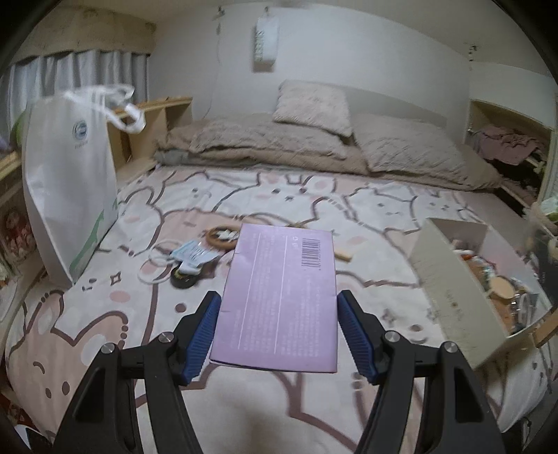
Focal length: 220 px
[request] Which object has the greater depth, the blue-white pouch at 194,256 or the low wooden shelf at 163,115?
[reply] The low wooden shelf
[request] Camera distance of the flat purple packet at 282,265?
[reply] Roughly 0.131 meters
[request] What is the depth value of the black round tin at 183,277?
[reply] Roughly 0.352 meters
